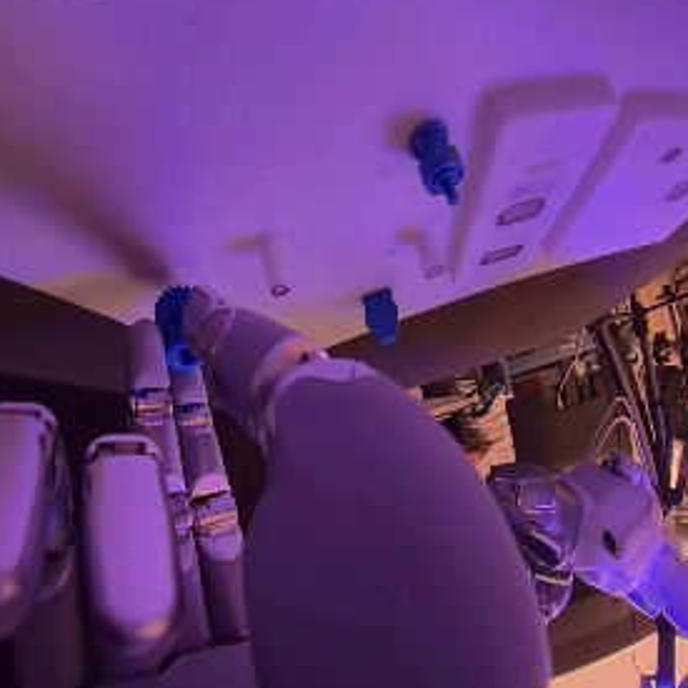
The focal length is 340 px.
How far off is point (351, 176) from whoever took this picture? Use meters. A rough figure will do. 0.12 m
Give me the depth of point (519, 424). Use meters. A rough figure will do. 1.34 m
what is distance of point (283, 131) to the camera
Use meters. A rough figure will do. 0.09 m
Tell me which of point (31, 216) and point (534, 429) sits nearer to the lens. Point (31, 216)
